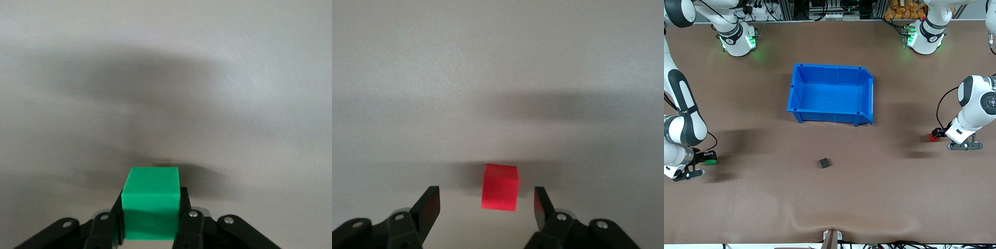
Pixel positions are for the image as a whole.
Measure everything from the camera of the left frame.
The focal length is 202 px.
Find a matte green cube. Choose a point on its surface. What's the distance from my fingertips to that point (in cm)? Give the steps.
Where the fingertips would meet: at (154, 198), depth ≈ 16.4 cm
Matte green cube: at (151, 209), depth ≈ 12.2 cm
Ahead = object depth - fingertip depth = 12.2 - 16.4 = -4.2 cm
Right of the fingertips ≈ 0.1 cm
Down from the fingertips ≈ -0.8 cm
Total distance = √(ahead² + right² + down²) = √((-4.2)² + 0.1² + (-0.8)²) = 4.3 cm
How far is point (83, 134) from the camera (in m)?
0.170
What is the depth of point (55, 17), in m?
0.149
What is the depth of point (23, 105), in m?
0.169
